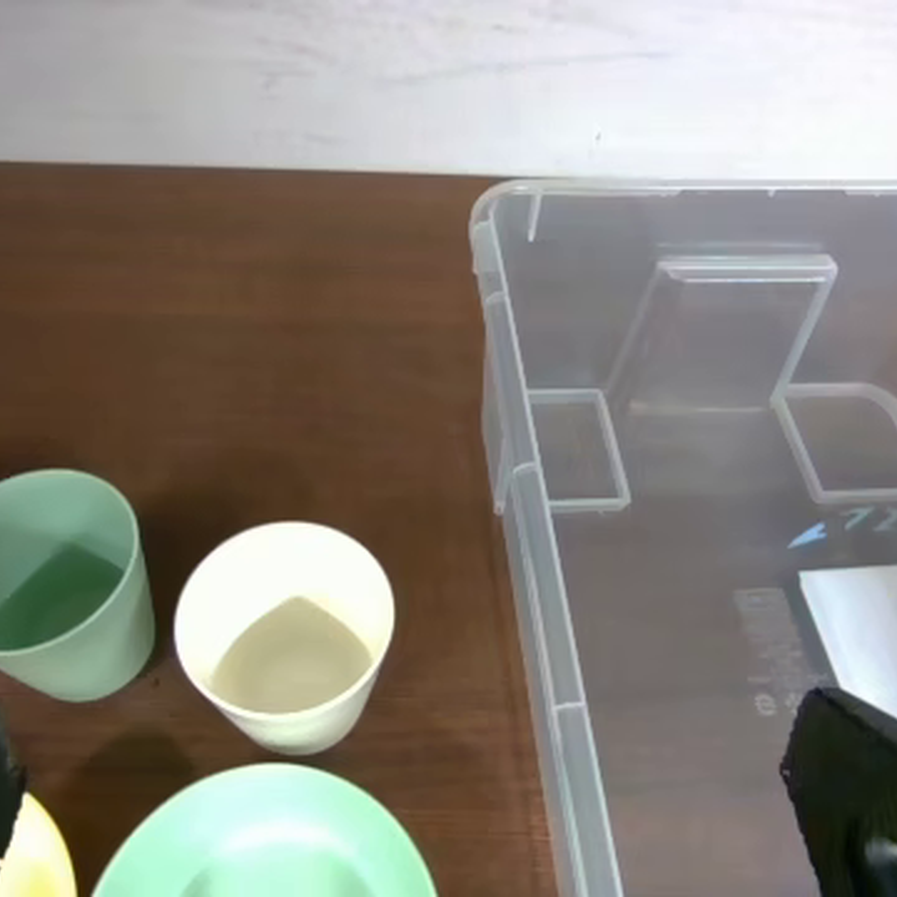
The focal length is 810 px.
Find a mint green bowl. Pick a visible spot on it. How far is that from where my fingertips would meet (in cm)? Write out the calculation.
Where the fingertips would meet: at (402, 736), depth ≈ 9.5 cm
Mint green bowl: at (272, 830), depth ≈ 31.3 cm
Ahead = object depth − fingertip depth = 31.3 − 9.5 = 21.8 cm
Right of the fingertips ≈ -5.3 cm
Down from the fingertips ≈ 11.4 cm
Straight-line distance = √(ahead² + right² + down²) = √(21.8² + (-5.3)² + 11.4²) = 25.2 cm
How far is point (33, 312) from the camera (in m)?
0.492
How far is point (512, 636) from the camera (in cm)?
38.0
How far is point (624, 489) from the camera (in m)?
0.430
